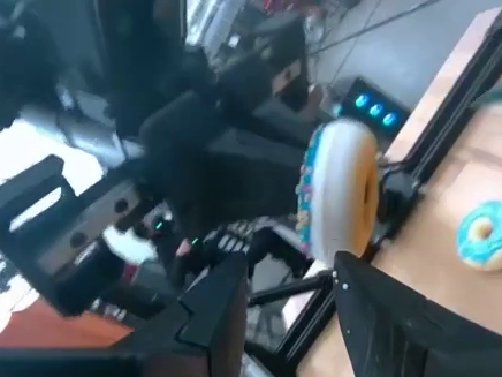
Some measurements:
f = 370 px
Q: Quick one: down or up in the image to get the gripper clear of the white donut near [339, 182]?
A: down
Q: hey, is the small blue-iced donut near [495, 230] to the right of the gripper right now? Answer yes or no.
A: yes
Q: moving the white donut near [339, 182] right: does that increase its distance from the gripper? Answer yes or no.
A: yes
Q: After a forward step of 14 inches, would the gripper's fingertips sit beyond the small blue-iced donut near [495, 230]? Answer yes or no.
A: yes
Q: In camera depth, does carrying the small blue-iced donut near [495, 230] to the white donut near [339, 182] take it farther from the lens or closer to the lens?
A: closer
